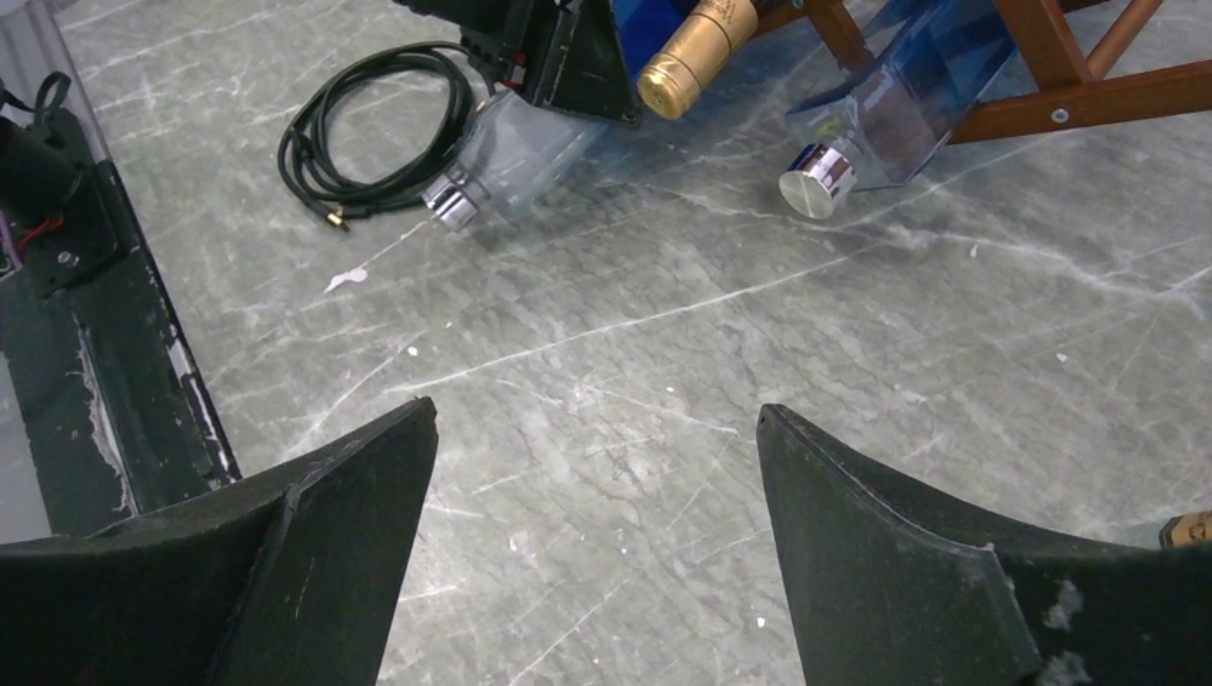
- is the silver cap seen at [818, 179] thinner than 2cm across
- No
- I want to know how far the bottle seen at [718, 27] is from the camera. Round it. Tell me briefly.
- It's 30cm away.
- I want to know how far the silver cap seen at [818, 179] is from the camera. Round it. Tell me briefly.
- Depth: 31cm.
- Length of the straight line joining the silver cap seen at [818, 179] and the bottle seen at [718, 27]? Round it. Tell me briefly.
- About 9cm apart.
